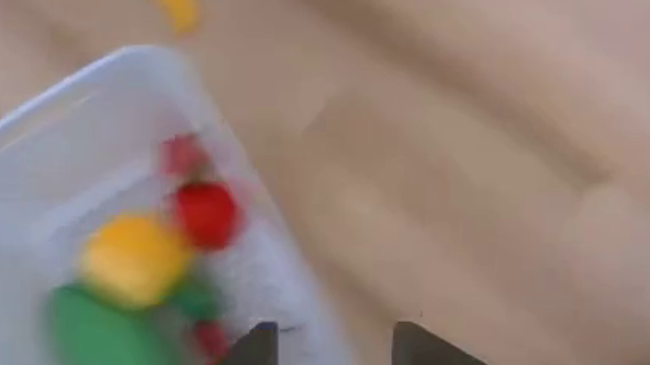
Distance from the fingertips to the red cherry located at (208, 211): 20.1 centimetres.
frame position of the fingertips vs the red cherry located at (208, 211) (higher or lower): Lower.
